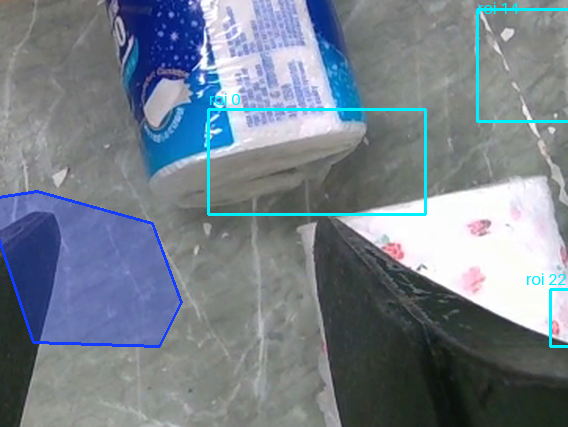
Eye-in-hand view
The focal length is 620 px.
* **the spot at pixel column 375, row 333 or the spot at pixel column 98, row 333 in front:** The spot at pixel column 375, row 333.
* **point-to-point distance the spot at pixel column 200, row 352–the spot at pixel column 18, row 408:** 212 mm.
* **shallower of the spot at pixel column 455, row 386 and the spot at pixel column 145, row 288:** The spot at pixel column 455, row 386.
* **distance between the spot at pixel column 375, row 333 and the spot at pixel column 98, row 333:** 256 mm.
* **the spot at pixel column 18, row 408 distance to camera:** 121 mm.
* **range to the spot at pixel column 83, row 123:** 329 mm.
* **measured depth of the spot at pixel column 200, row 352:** 330 mm.
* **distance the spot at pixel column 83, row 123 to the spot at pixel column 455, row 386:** 299 mm.
